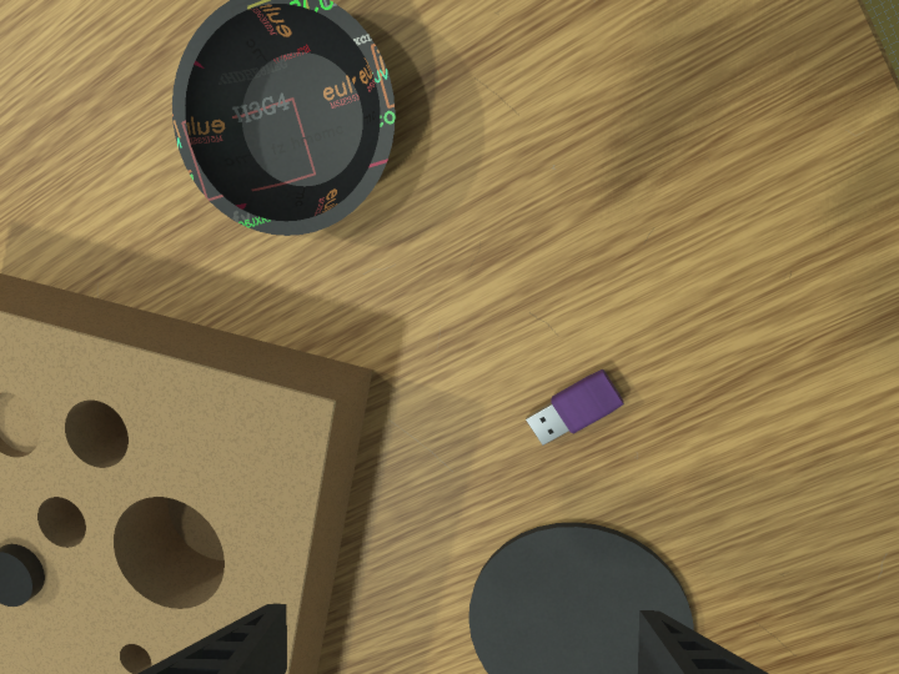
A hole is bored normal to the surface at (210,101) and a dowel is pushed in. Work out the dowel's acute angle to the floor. 35°
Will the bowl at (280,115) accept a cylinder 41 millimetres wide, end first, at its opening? yes
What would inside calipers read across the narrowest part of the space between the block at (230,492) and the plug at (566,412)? 63 millimetres
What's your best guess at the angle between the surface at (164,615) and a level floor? 0°
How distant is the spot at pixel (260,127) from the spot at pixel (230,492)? 133 millimetres
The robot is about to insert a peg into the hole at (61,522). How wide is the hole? 21 millimetres
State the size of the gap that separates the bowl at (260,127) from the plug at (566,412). 98 millimetres
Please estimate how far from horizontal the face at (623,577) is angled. 0°
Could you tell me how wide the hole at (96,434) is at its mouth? 26 millimetres
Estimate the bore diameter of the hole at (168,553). 46 millimetres
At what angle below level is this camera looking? 73°
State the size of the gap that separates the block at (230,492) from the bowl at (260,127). 47 millimetres
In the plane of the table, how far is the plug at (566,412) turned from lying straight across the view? 34°
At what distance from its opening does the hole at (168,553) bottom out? 36 millimetres
